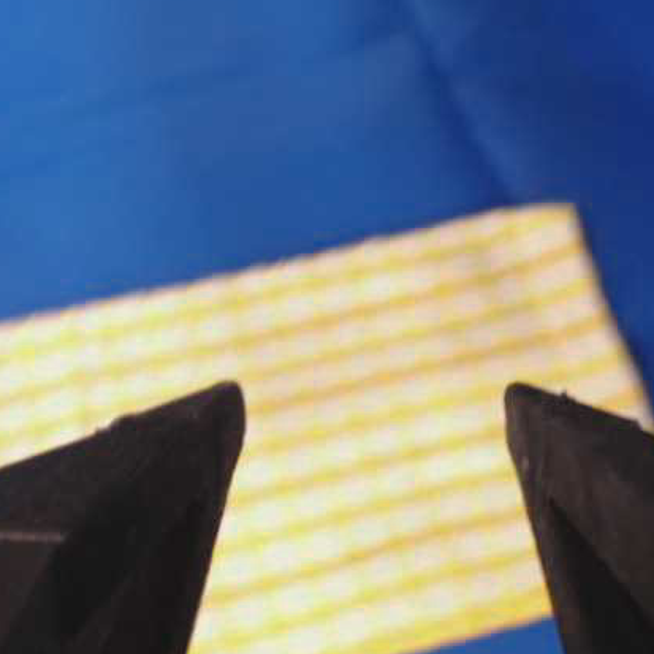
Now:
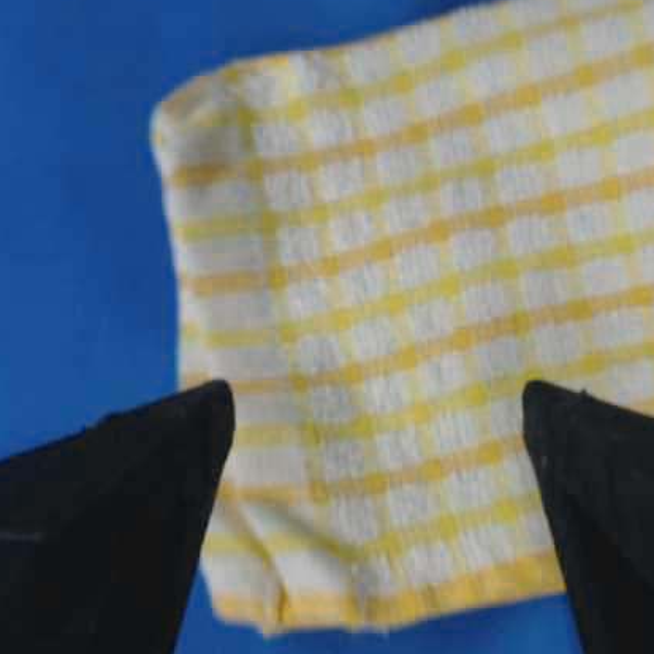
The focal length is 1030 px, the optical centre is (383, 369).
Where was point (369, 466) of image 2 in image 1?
out of view
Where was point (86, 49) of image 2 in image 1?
out of view
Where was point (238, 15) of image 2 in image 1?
out of view
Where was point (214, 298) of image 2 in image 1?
out of view
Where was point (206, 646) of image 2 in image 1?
out of view
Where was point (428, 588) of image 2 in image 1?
out of view
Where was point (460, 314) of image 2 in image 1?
out of view
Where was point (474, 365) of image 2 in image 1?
out of view
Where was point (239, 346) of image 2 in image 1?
out of view
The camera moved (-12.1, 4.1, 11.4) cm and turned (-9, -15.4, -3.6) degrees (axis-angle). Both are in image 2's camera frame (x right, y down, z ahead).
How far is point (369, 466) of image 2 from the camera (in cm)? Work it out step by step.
Match in image 1: out of view, so can't triangulate
Depth: about 22.6 cm
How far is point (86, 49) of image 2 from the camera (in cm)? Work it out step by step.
Match in image 1: out of view, so can't triangulate
Depth: about 29.4 cm
